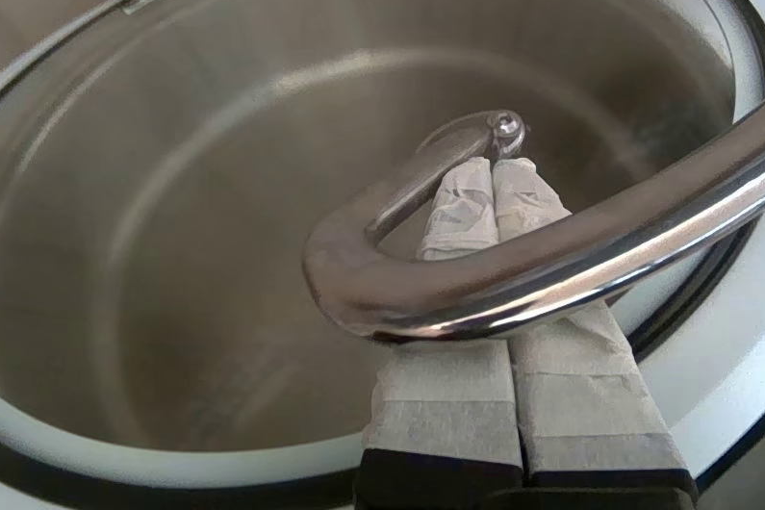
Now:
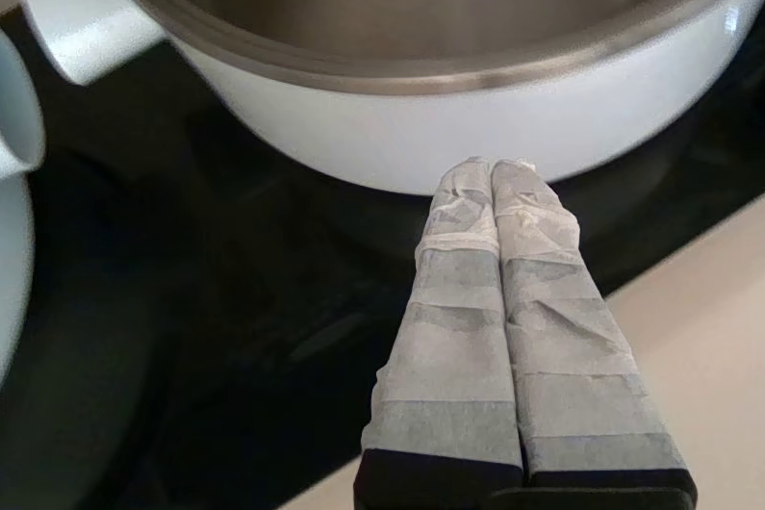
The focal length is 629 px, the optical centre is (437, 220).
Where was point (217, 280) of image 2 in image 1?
out of view
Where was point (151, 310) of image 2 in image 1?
out of view
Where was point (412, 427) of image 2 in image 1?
on the gripper
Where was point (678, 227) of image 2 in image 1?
out of view
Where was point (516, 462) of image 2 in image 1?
on the gripper
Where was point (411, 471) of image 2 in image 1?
on the gripper
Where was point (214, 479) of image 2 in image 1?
out of view
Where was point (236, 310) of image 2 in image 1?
out of view
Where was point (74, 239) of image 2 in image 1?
out of view
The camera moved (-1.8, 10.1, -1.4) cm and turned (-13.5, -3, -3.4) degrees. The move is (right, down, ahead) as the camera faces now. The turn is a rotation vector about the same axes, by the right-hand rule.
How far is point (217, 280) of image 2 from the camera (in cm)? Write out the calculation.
Same point in image 1: out of view, so can't triangulate
Depth ≈ 30.4 cm
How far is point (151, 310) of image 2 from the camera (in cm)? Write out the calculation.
Same point in image 1: out of view, so can't triangulate
Depth ≈ 30.1 cm
